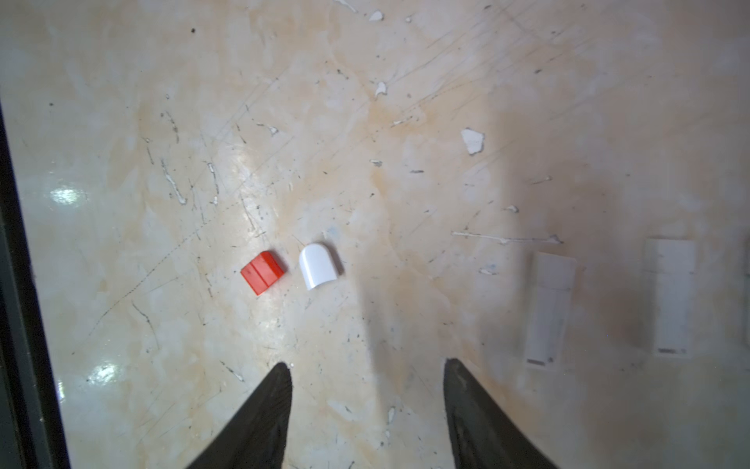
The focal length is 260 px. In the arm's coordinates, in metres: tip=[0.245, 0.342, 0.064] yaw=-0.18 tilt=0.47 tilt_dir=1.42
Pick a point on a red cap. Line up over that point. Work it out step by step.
Red cap: pixel (263, 272)
Spot straight below the gripper: (369, 324)
Error right in the image: about -0.057 m
Error up in the image: about 0.027 m
Image right, in the arm's axes = (cos(yaw), sin(yaw)) = (cos(-0.18), sin(-0.18)) = (0.984, -0.179)
Image up, in the arm's axes = (-sin(yaw), cos(yaw)) = (0.179, 0.984)
Move = error right * image right + error up * image up = -0.057 * (0.984, -0.179) + 0.027 * (0.179, 0.984) = (-0.051, 0.037) m
Target = tip + move = (0.245, 0.342) + (-0.051, 0.037) = (0.194, 0.379) m
Length of the move = sqrt((-0.051)^2 + 0.037^2) = 0.063 m
Lined up before moving (within 0.02 m)? 0.063 >= 0.02, so no
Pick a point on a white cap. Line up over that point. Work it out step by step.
White cap: pixel (318, 266)
Spot straight below the gripper: (369, 324)
Error right in the image: about -0.027 m
Error up in the image: about 0.031 m
Image right, in the arm's axes = (cos(yaw), sin(yaw)) = (cos(-0.18), sin(-0.18)) = (0.984, -0.179)
Image up, in the arm's axes = (-sin(yaw), cos(yaw)) = (0.179, 0.984)
Move = error right * image right + error up * image up = -0.027 * (0.984, -0.179) + 0.031 * (0.179, 0.984) = (-0.021, 0.035) m
Target = tip + move = (0.245, 0.342) + (-0.021, 0.035) = (0.224, 0.377) m
Length of the move = sqrt((-0.021)^2 + 0.035^2) = 0.041 m
Lined up before moving (within 0.02 m)? 0.041 >= 0.02, so no
